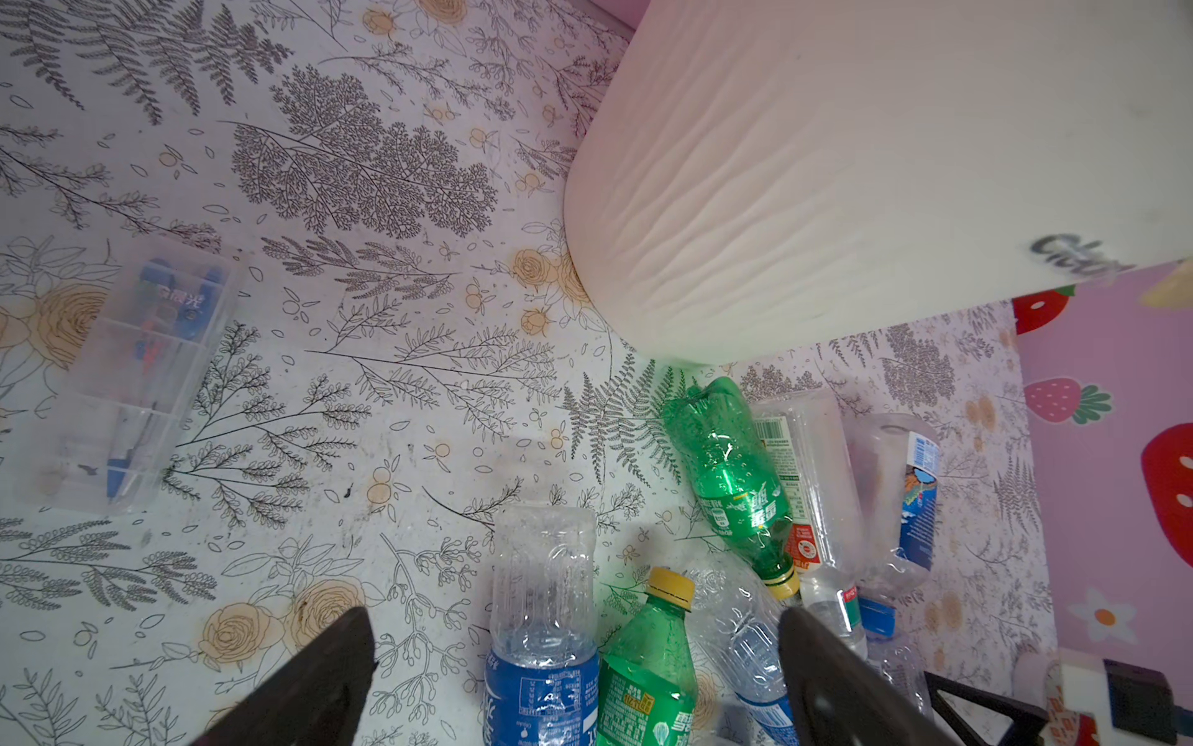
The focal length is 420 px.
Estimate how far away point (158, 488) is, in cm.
20.5
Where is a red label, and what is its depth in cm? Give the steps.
Position in the image: (801, 542)
Opposite edges: (795, 524), (807, 570)
Apparent size = √((807 - 795)² + (570 - 524)²) = 48 px
Physical size ≈ 3.6 cm
Distance = focal length · physical size / apparent size = 420 · 3.6 / 48 = 31.5 cm
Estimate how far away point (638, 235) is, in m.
0.249
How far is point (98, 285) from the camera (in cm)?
21.1
